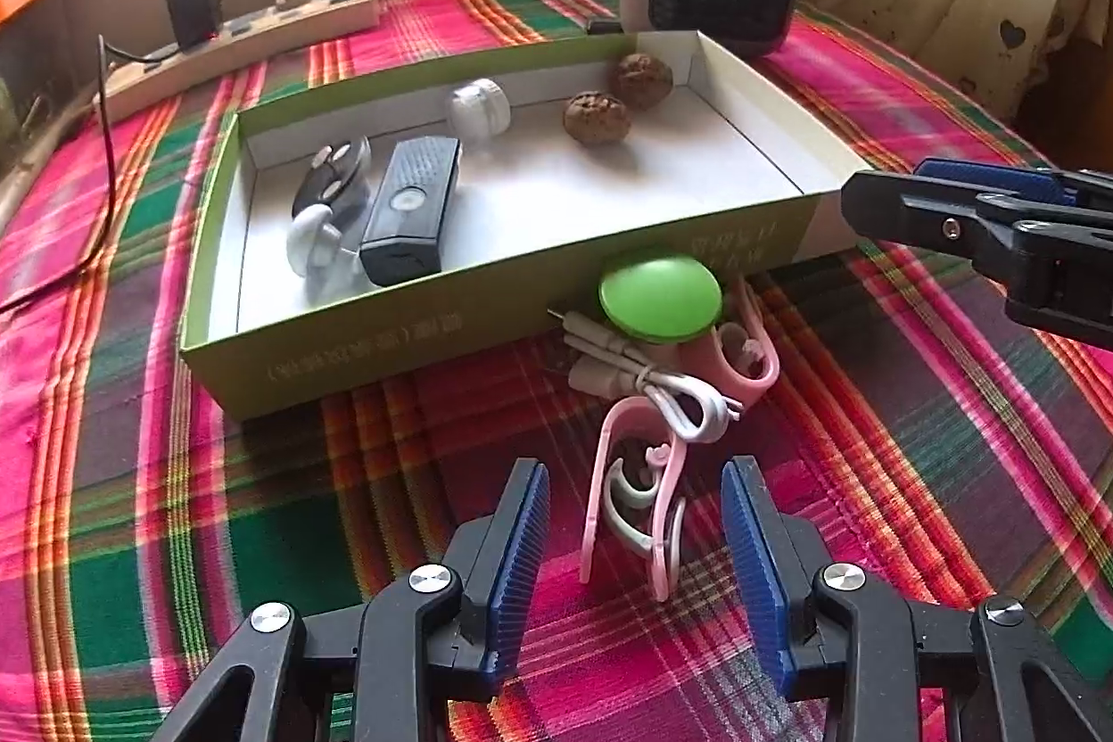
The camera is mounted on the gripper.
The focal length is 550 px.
**Question:** If this photo were rotated a quarter turn counterclockwise, would the pink clip at pixel column 600, row 485 end up above or below the black remote at pixel column 411, row 209?
**Answer:** Above

**Question:** Which side of the pink clip at pixel column 600, row 485, left or right in the image, would need padding to protect it from a sideways knock against the black remote at pixel column 411, row 209?
**Answer:** Left

**Question:** If the green disc at pixel column 661, row 298 stays put and the key fob at pixel column 333, row 173 is nudged so they separate, which way is the key fob at pixel column 333, row 173 nudged, left or right, as the camera sees it?
**Answer:** Left

